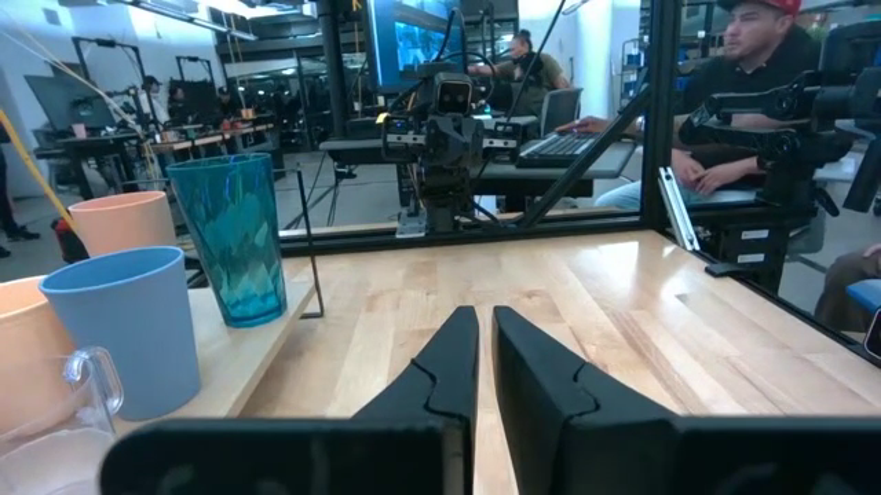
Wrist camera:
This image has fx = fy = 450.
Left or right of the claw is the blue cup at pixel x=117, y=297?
left

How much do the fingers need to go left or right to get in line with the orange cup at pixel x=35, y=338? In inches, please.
10.7 in to the left

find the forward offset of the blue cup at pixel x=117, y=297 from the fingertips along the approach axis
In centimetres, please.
14.5 cm

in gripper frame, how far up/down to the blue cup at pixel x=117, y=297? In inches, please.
2.4 in down

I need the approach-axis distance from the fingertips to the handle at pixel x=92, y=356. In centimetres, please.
11.0 cm

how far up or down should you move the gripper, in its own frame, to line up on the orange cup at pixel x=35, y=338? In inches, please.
3.7 in down

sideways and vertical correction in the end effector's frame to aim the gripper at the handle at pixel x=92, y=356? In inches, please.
8.0 in to the left / 3.2 in down

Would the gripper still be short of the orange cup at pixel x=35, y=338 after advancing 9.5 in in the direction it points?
no

